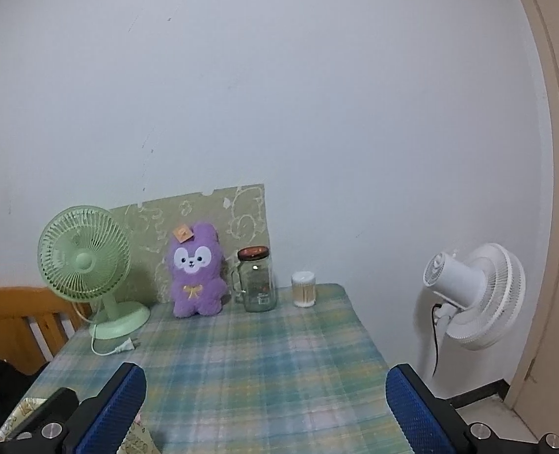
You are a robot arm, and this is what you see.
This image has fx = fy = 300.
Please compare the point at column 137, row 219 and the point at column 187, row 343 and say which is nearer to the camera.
the point at column 187, row 343
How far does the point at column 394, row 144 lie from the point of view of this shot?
around 74.5 cm
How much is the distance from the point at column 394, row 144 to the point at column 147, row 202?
around 65.3 cm
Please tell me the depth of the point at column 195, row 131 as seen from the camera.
around 69.7 cm
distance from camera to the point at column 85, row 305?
around 72.8 cm
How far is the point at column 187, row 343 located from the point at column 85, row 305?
around 41.0 cm
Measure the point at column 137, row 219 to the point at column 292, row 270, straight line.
around 42.9 cm
